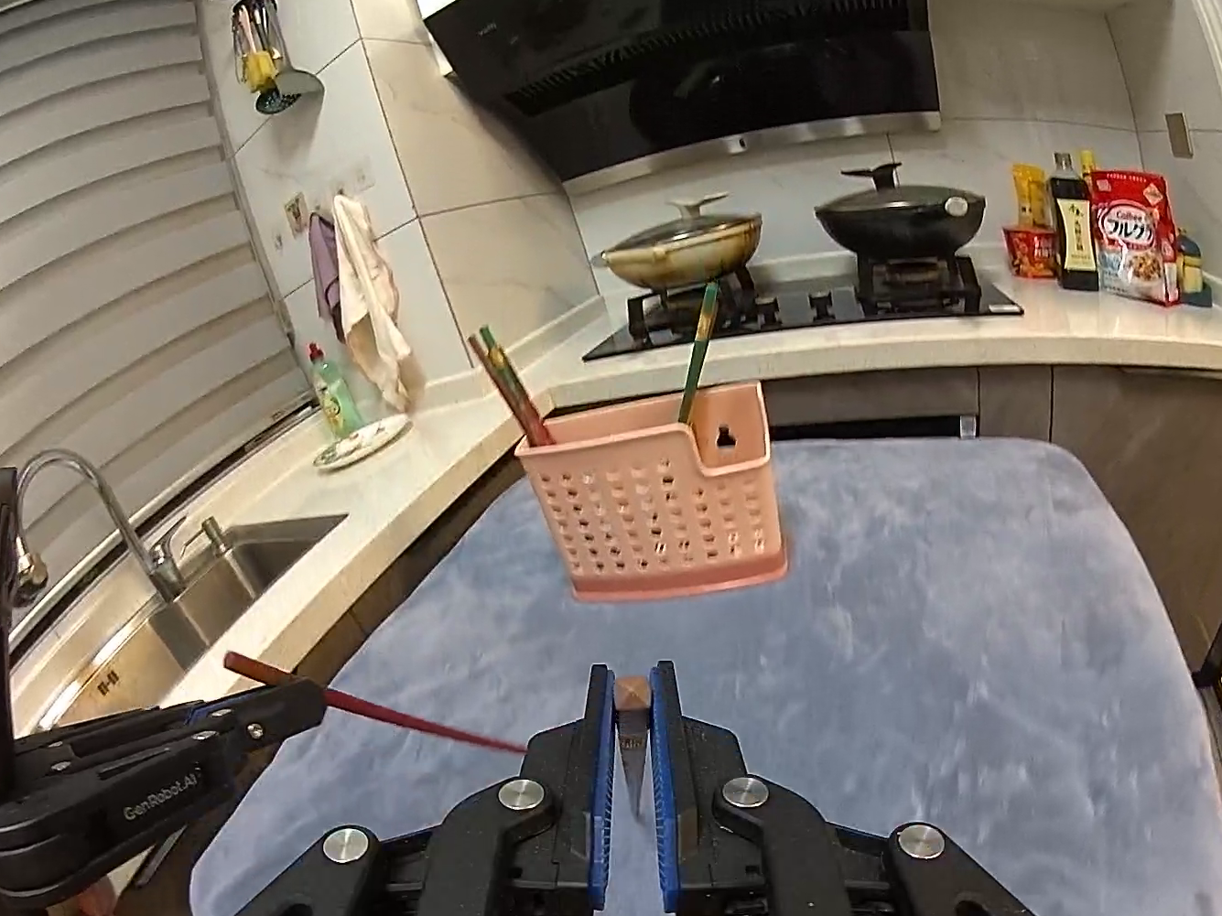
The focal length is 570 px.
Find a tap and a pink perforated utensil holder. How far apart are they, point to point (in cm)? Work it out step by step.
Tap: at (155, 558), depth ~ 68.6 cm
Pink perforated utensil holder: at (654, 504), depth ~ 42.2 cm
Offset in the image plane ~ 80.5 cm
Depth offset = 68.6 - 42.2 = 26.4 cm
Total distance = sqrt(offset in the image plane**2 + depth offset**2) = sqrt(80.5**2 + 26.4**2) = 84.7 cm
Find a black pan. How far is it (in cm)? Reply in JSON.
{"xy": [892, 220], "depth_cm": 72.6}
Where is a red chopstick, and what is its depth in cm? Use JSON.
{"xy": [262, 673], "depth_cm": 17.7}
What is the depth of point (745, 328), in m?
0.892
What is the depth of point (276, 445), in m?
1.023
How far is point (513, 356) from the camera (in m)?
1.050
